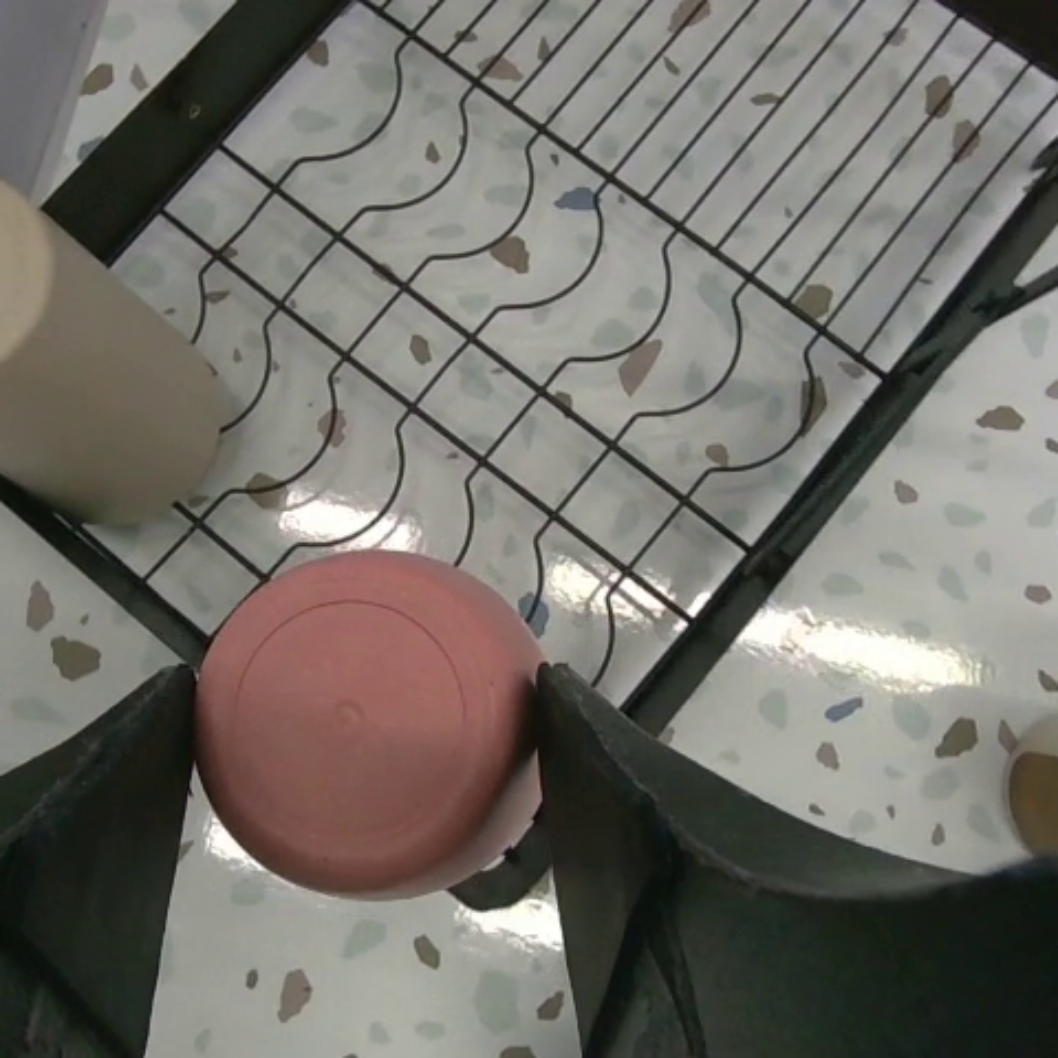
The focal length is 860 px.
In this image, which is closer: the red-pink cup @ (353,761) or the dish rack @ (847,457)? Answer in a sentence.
Of the two, the red-pink cup @ (353,761) and the dish rack @ (847,457), the one nearest the camera is the red-pink cup.
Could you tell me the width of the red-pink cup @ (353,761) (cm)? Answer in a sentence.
The breadth of the red-pink cup @ (353,761) is about 5.3 centimeters.
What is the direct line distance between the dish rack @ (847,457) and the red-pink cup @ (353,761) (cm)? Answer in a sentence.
The direct distance between the dish rack @ (847,457) and the red-pink cup @ (353,761) works out to 23.8 centimeters.
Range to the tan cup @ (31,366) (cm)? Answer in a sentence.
The camera sees the tan cup @ (31,366) at a depth of 22.4 centimeters.
